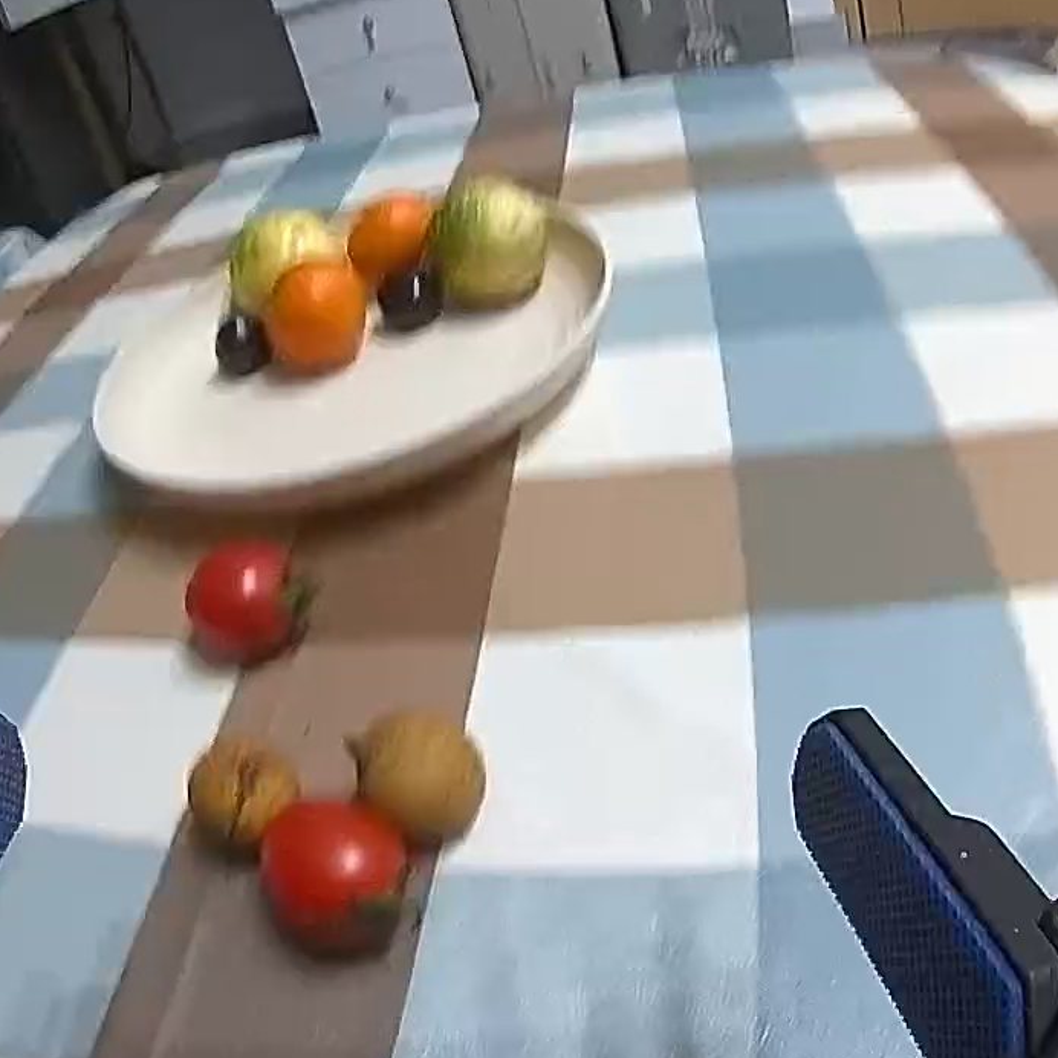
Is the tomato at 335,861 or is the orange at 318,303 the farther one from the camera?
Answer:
the orange
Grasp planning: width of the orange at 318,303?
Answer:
~0.037 m
